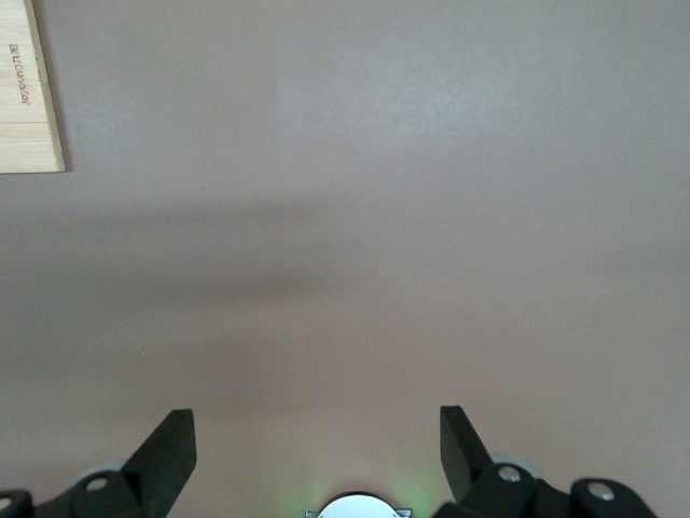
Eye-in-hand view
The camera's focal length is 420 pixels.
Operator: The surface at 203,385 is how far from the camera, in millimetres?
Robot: 660 mm
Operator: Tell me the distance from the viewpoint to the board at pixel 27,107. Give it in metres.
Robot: 0.537 m
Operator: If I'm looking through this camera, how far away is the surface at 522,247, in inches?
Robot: 23.5 in
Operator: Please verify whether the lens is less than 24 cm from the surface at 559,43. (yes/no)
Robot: no
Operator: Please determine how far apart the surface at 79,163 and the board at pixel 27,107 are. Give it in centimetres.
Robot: 8.6 cm
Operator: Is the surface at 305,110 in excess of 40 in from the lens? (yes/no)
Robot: no
